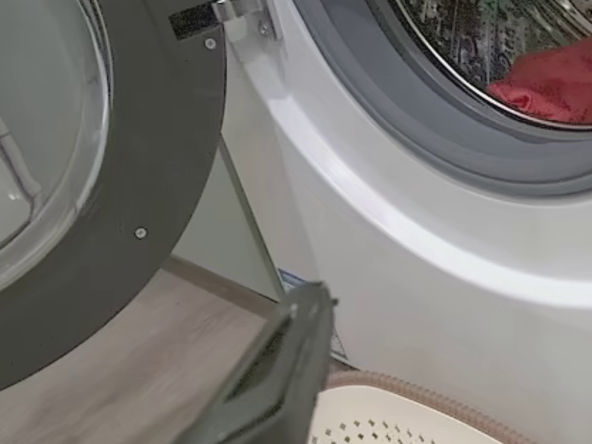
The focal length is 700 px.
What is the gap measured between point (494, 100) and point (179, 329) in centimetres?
62.1

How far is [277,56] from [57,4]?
0.16 meters

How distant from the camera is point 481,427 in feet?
1.74

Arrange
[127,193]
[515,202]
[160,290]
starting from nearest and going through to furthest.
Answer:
[515,202]
[127,193]
[160,290]

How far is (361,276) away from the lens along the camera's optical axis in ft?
2.13

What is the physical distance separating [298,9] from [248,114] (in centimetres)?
13.3

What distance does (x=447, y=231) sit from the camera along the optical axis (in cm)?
54.8

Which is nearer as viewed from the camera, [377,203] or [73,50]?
[73,50]

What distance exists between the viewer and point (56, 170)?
517 millimetres

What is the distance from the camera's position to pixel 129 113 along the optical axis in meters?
0.53

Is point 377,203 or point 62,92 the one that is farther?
point 377,203

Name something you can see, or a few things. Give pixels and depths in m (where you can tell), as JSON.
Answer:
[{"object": "bright red garment", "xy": [582, 79], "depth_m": 0.563}, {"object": "round black-rimmed glass door", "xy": [154, 103]}]

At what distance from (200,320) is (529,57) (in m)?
0.60

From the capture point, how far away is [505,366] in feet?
1.85

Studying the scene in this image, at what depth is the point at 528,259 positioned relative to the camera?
49.8 cm

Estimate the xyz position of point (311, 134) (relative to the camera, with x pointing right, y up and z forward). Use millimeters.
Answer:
(13, 72, 597)

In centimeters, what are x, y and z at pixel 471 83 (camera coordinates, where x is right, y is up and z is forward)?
(14.0, 11.1, 55.0)

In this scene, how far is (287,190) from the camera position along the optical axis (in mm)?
664
